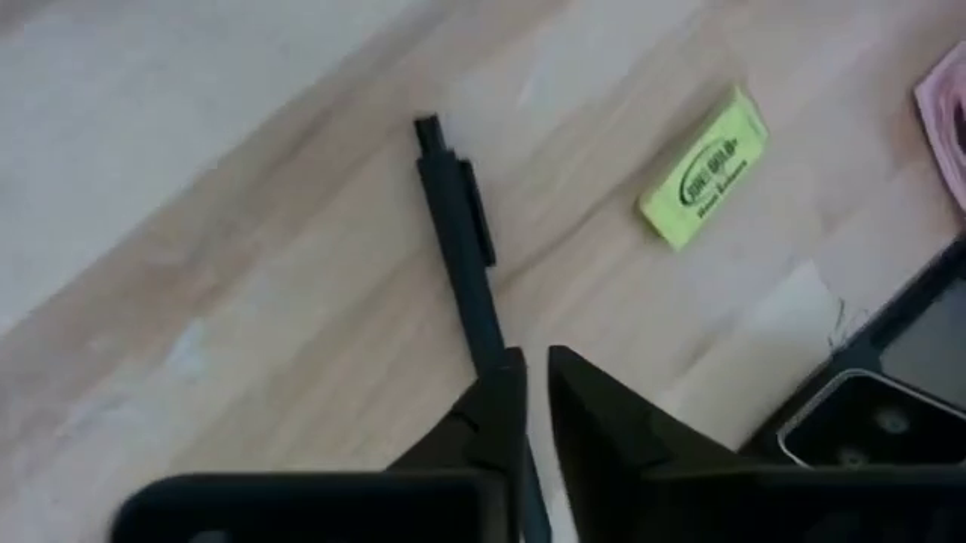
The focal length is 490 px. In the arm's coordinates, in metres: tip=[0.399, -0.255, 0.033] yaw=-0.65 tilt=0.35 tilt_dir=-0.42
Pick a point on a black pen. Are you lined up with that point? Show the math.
Black pen: pixel (459, 248)
Spot straight below the gripper: (490, 321)
Error right in the picture ≈ -0.008 m
Error up in the picture ≈ 0.020 m
Picture right, in the arm's axes = (cos(yaw), sin(yaw)) = (cos(-0.65), sin(-0.65)) = (0.796, -0.605)
Picture up, in the arm's axes = (-sin(yaw), cos(yaw)) = (0.605, 0.796)
Move = error right × picture right + error up × picture up = -0.008 × (0.796, -0.605) + 0.020 × (0.605, 0.796) = (0.006, 0.021) m
Target = tip + move = (0.399, -0.255) + (0.006, 0.021) = (0.405, -0.234) m
Distance to move = √(0.006² + 0.021²) = 0.022 m
Lined up (within 0.02 m)? 0.022 ≥ 0.02, so no
